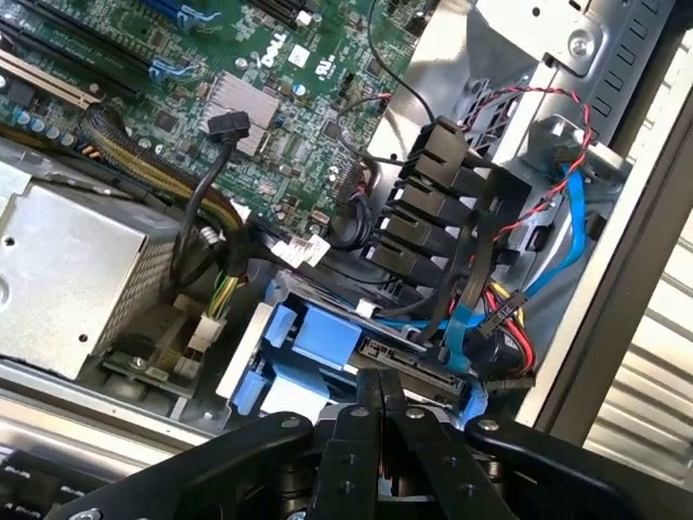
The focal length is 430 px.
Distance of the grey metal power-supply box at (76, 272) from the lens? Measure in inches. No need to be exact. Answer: About 6 inches.
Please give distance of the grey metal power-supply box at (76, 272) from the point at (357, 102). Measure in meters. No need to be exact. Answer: About 0.23 meters.
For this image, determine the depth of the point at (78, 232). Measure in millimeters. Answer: About 158 millimeters.
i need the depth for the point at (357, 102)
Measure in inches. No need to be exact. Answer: About 12 inches.
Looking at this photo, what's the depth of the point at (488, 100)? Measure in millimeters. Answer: About 309 millimeters.
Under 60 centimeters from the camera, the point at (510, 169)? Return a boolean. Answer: True
